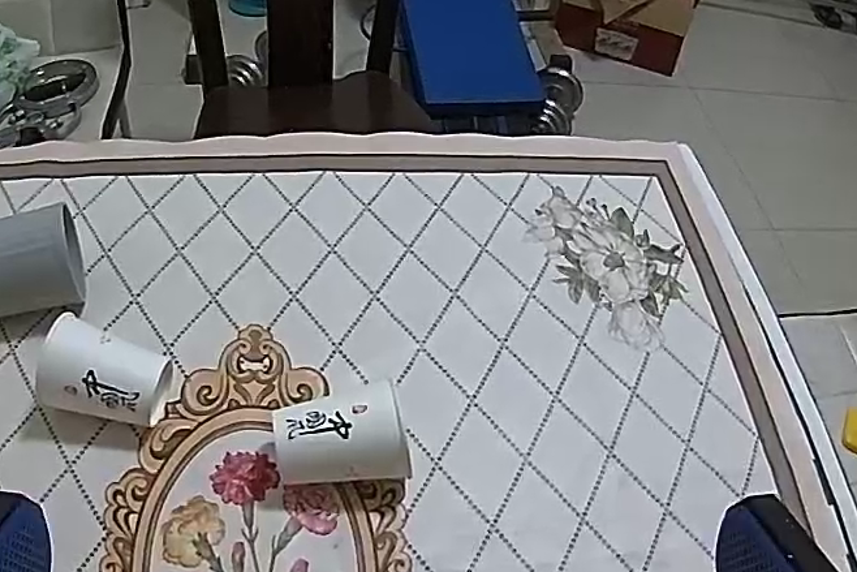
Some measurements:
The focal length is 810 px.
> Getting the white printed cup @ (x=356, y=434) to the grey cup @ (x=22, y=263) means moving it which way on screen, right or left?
Left.
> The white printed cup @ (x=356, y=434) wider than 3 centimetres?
Yes.
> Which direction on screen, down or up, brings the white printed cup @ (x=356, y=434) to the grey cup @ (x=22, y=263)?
Up.
